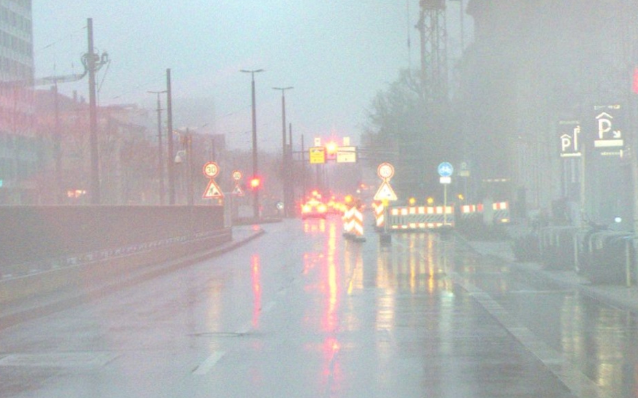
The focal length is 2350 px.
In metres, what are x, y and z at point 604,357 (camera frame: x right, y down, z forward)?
(2.39, 1.32, 19.61)

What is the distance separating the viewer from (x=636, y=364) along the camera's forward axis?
1959cm

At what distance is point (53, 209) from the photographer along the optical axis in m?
35.6

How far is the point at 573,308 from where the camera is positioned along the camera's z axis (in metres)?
19.8

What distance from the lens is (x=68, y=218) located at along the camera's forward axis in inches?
1469

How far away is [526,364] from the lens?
1971 cm

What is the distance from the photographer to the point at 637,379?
64.8 ft

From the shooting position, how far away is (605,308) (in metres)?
19.8

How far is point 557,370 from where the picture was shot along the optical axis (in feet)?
65.0

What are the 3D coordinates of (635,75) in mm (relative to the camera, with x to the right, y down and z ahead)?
(2649, -1033, 19644)

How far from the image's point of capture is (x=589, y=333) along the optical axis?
1964cm
